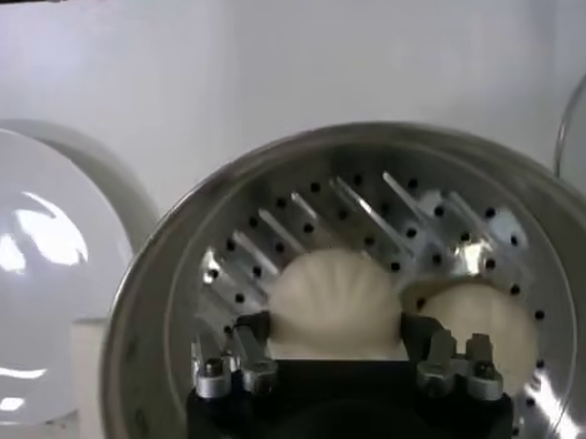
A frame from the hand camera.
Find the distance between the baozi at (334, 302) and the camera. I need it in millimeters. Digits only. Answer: 222
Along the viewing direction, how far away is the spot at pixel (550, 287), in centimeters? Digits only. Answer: 25.6
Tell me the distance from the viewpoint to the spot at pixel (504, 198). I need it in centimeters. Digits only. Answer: 25.4
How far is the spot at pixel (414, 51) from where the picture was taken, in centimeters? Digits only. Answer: 38.3
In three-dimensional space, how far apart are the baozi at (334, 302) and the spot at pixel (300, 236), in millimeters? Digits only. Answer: 63
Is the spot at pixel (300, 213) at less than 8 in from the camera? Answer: no
